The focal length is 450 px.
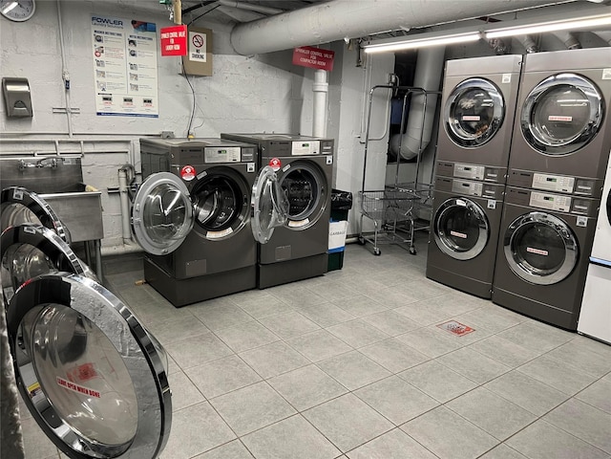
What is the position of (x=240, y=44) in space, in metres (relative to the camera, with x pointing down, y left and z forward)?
(-2.02, 0.71, 4.95)

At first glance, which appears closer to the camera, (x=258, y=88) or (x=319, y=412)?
(x=319, y=412)

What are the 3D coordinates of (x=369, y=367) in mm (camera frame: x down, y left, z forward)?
(979, -457, 3217)

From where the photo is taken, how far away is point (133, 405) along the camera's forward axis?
1424 millimetres

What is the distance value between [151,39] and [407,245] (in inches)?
160

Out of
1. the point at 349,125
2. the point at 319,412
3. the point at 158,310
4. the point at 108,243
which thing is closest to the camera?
the point at 319,412

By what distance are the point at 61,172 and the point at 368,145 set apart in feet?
12.3

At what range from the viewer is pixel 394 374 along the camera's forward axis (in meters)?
3.14

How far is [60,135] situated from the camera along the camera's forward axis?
430cm

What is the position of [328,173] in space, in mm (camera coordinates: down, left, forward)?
(-583, -244, 4730)

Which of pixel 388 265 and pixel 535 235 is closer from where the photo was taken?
pixel 535 235

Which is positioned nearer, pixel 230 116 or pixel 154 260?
pixel 154 260

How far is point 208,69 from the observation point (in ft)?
16.2

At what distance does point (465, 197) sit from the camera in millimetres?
4473

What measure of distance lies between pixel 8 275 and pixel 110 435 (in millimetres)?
1306

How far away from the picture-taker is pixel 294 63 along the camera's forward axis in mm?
5172

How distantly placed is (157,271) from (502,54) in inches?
193

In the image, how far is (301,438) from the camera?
2490 millimetres

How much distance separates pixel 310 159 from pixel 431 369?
231 centimetres

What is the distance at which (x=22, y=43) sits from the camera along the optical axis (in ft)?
13.1

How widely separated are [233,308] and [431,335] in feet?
5.71

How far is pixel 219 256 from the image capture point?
13.6ft

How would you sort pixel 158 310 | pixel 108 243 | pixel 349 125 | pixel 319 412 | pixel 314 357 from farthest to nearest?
pixel 349 125
pixel 108 243
pixel 158 310
pixel 314 357
pixel 319 412
